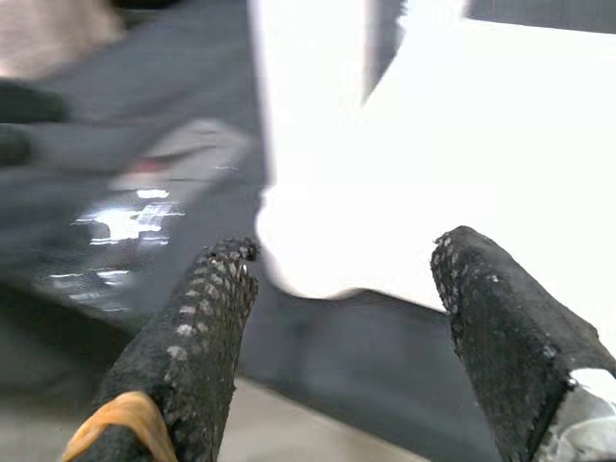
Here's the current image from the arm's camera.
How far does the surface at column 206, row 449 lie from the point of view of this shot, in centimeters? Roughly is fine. 6 centimeters.
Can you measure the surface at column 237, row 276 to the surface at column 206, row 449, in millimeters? Around 34 millimeters.
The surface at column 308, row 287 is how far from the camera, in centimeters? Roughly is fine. I'd say 22 centimeters.
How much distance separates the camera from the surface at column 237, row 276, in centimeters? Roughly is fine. It's about 9 centimeters away.
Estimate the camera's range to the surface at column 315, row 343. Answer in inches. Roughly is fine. About 9 inches.
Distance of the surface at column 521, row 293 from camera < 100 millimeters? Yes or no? yes
